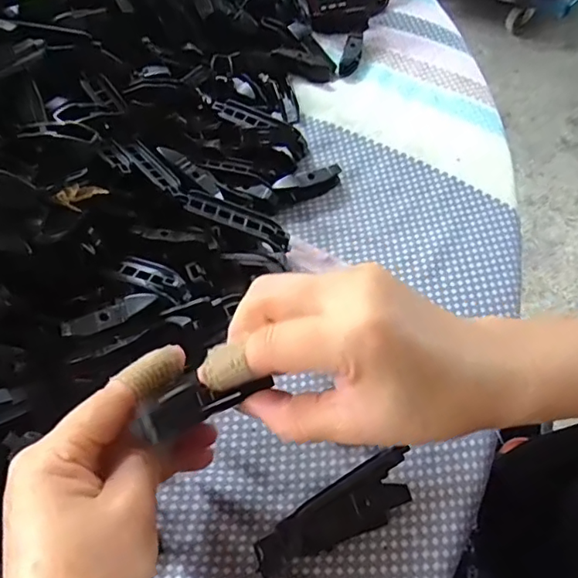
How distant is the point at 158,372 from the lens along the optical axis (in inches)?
9.11

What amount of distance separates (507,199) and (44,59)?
32.2 centimetres

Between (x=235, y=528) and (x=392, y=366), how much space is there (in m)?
0.13

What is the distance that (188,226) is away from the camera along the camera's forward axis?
1.055 feet

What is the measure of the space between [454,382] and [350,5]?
16.02 inches

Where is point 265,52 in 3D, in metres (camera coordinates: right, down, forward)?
(-0.020, -0.197, 0.440)

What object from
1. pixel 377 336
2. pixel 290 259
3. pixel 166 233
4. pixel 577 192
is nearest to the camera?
pixel 377 336

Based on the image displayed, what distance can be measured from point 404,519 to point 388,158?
0.25 meters

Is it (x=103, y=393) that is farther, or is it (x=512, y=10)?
(x=512, y=10)

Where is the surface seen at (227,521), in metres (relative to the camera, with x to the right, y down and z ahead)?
(-0.031, 0.116, 0.264)

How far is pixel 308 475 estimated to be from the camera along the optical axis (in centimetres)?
27.5

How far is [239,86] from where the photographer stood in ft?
1.37

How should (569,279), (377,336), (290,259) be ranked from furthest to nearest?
(569,279) > (290,259) > (377,336)

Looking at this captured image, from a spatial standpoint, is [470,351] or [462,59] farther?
[462,59]

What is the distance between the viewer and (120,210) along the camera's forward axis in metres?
0.31

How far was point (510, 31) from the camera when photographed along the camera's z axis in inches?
69.48

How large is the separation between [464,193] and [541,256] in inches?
42.30

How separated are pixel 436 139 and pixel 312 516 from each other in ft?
0.94

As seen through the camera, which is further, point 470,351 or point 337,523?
point 337,523

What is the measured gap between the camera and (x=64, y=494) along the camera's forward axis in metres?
0.19

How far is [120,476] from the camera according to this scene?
207 millimetres

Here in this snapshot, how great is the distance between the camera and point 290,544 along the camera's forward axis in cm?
23.0

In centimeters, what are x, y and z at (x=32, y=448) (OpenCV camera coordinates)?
(-9.7, 6.0, 20.0)
